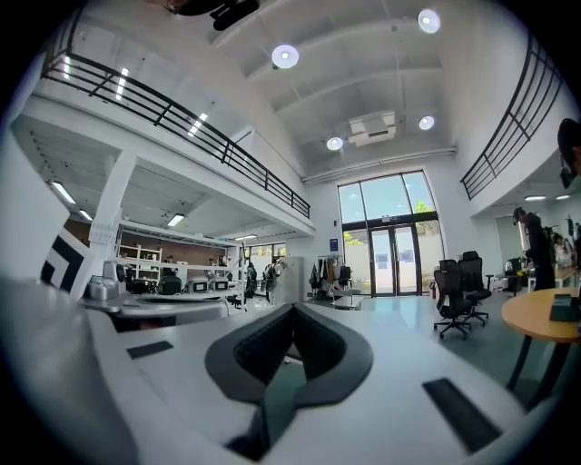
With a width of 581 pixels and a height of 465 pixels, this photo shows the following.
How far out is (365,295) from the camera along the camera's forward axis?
4391 millimetres

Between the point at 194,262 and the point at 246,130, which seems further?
the point at 194,262

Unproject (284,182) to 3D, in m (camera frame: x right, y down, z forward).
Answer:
(-0.384, -1.796, 4.613)

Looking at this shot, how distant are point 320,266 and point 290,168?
3.94 meters

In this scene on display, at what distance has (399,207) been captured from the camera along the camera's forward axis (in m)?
4.30

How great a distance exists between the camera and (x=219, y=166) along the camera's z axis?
2.00 metres

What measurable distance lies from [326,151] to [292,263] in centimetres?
498.2

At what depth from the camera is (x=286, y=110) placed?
369.7 centimetres

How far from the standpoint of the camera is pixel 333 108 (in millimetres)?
3577

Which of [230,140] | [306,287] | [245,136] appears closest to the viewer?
[230,140]

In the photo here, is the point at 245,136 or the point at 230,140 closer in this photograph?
the point at 230,140

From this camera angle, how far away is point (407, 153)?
3859mm

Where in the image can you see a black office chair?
(457, 290)

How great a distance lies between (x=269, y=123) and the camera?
153.11 inches

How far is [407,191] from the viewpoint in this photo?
419.9 centimetres

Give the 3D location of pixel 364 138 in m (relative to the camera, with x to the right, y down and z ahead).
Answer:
(2.379, -3.266, 3.847)

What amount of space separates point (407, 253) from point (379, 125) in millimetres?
4289

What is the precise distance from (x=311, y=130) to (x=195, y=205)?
475.5 cm

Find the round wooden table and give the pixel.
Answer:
(546,319)
